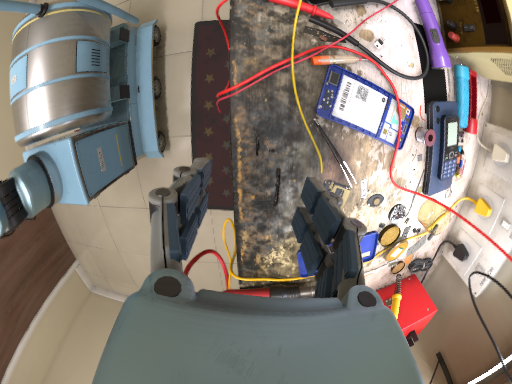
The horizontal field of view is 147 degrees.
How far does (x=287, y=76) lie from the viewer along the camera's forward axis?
8.44 inches

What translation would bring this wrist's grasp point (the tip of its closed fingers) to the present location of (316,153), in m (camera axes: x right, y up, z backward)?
(0.082, 0.061, -0.109)

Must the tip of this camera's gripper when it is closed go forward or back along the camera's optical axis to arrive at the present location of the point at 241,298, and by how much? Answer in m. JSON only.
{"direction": "back", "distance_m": 0.097}

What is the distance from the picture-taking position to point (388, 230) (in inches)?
12.17

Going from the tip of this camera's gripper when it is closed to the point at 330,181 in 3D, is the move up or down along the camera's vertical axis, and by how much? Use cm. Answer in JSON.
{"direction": "up", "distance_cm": 2.4}

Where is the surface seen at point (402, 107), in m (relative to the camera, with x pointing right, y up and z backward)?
(0.215, 0.124, -0.219)

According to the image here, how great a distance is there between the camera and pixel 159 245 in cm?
6.3

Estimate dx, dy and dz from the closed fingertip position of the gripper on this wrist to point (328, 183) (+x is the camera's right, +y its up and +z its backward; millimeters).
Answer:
(105, 21, -125)

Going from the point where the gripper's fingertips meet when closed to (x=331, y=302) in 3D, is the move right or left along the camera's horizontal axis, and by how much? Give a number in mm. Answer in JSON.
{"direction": "right", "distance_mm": 25}

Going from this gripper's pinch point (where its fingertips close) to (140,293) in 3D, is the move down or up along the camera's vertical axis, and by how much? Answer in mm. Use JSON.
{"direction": "down", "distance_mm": 17}

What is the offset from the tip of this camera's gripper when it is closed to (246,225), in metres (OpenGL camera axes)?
(-0.014, -0.043, -0.160)

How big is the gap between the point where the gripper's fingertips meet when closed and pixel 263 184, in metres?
0.13

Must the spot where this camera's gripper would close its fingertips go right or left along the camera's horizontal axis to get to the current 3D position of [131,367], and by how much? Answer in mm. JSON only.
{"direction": "left", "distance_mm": 24}

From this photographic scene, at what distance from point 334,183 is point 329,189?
0.038ft

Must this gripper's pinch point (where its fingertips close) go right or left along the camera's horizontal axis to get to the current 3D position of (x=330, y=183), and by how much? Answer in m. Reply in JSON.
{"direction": "right", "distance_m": 0.108}

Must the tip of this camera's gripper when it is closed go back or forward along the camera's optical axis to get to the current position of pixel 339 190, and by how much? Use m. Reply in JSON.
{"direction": "forward", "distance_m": 0.131}

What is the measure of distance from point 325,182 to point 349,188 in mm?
42

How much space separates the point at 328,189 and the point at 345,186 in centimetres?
2.8

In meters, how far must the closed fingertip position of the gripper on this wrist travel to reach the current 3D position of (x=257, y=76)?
0.16

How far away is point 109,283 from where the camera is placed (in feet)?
5.33
